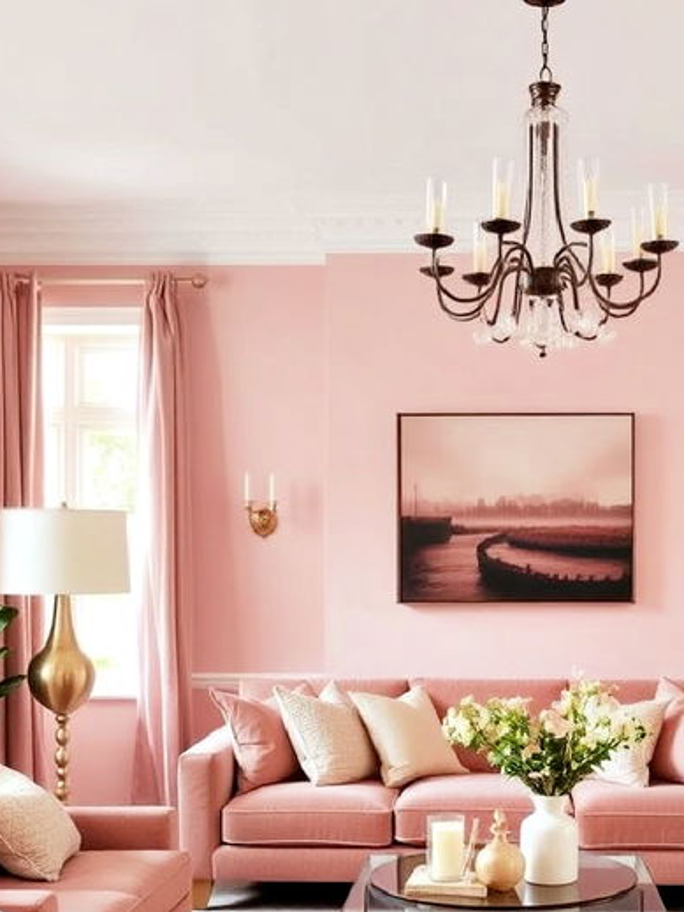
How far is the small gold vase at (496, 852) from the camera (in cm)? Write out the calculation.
Opposite edges: (498, 810), (498, 893)
Actual span ~ 23.7 cm
Apparent span = 893 - 810 = 83 px
Focal length ~ 1330 px
Depth = focal length * actual span / apparent span = 1330 * 23.7 / 83 = 379.8 cm
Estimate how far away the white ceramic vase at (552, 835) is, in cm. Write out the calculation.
Opposite edges: (549, 796), (549, 887)
Actual span ~ 26.6 cm
Apparent span = 887 - 796 = 91 px
Depth = focal length * actual span / apparent span = 1330 * 26.6 / 91 = 388.8 cm
